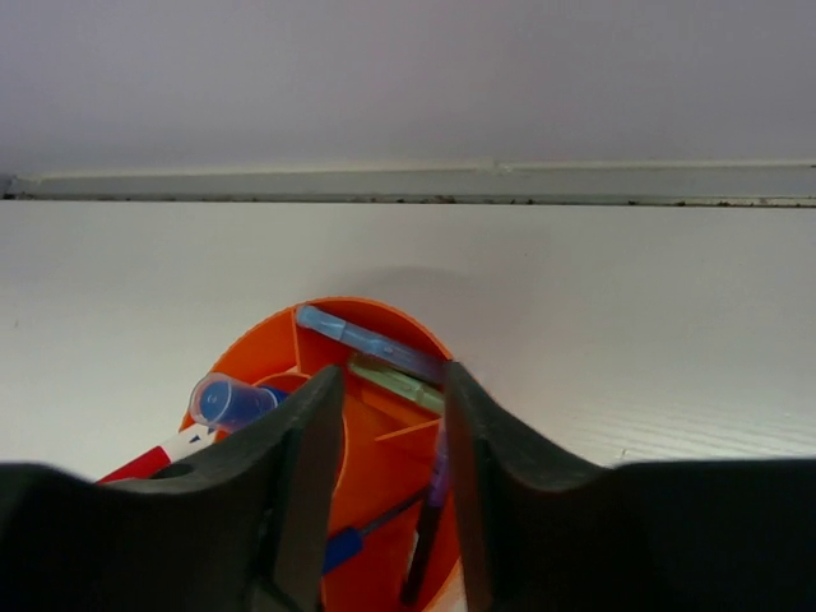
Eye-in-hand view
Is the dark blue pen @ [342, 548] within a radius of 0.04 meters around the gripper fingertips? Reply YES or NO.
NO
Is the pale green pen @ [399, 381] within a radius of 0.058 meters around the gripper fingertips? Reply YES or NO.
NO
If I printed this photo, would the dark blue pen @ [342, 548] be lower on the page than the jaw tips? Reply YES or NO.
YES
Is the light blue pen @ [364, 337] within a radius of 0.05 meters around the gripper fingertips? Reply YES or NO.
NO
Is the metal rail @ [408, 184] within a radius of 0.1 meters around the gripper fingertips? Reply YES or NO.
NO
